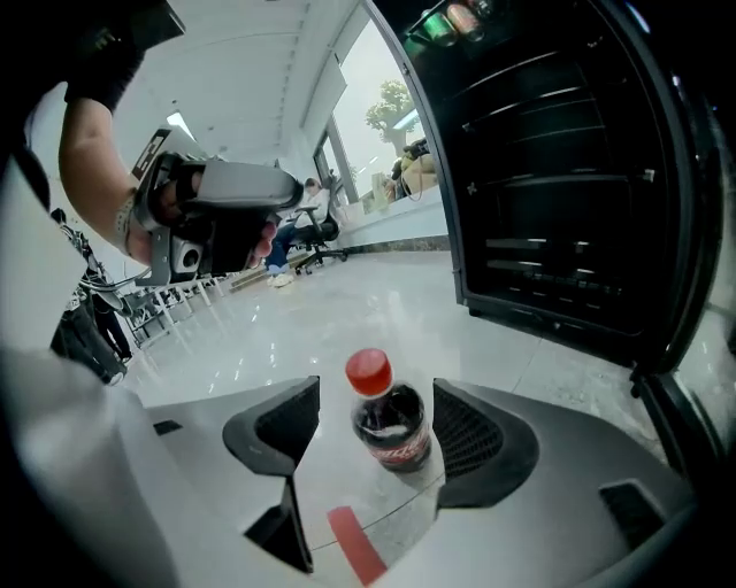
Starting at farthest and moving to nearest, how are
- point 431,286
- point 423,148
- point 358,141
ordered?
point 358,141, point 423,148, point 431,286

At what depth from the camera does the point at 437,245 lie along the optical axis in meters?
1.077

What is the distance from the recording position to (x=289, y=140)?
2769 millimetres

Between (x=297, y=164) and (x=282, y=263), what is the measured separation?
102.46 inches

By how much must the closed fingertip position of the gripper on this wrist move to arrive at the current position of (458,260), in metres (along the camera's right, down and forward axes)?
(0.193, -0.122, 0.233)

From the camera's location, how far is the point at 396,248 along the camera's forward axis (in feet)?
4.965

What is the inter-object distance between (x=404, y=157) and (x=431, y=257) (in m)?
0.695

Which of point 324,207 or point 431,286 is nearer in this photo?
point 431,286

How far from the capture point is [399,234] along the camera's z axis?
137.1 cm

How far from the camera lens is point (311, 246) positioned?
1937mm

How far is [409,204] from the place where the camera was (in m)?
1.107

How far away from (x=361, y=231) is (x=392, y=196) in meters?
0.706

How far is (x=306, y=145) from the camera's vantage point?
252.9 centimetres

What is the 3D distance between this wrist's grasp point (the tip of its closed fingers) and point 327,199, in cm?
214.4

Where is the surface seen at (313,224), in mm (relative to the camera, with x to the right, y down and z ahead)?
(-596, -723, 1711)

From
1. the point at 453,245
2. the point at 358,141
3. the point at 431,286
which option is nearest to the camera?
the point at 453,245

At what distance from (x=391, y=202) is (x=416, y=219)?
282 millimetres

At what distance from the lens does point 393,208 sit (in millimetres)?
1259

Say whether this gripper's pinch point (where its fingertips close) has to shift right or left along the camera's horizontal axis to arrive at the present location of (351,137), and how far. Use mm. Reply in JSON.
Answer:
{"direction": "left", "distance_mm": 224}

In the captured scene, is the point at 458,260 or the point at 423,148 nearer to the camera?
the point at 458,260

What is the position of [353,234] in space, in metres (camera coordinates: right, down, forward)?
(-0.202, -0.723, 2.084)

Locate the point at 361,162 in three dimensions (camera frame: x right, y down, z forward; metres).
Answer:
(-0.100, -1.590, 1.818)

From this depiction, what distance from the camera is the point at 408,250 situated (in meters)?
1.372

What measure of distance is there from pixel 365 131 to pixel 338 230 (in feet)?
3.868

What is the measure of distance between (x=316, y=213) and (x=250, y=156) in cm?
309.5
